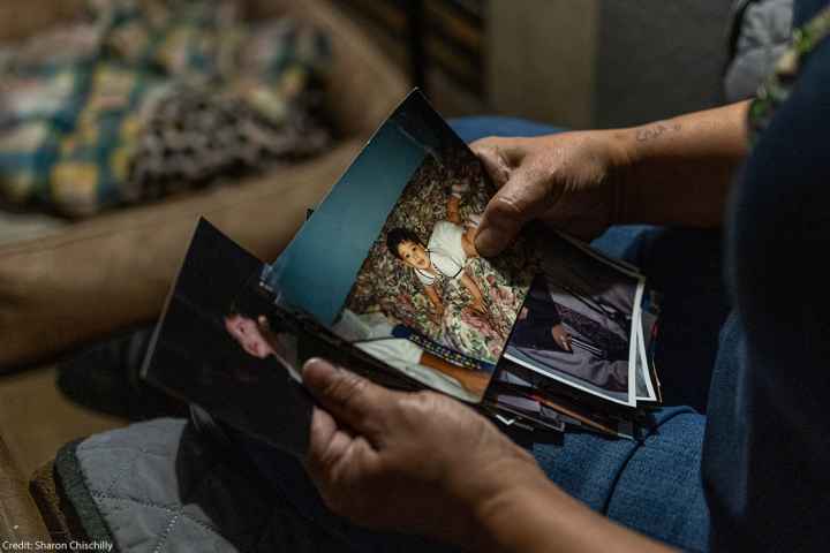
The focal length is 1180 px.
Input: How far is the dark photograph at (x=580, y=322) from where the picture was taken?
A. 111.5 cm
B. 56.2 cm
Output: B
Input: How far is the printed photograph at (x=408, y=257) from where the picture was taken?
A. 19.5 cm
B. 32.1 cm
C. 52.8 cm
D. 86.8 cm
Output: C
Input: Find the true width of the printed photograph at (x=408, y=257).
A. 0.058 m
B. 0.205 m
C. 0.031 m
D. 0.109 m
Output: D
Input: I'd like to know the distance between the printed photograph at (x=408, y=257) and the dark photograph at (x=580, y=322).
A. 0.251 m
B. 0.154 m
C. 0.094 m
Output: C
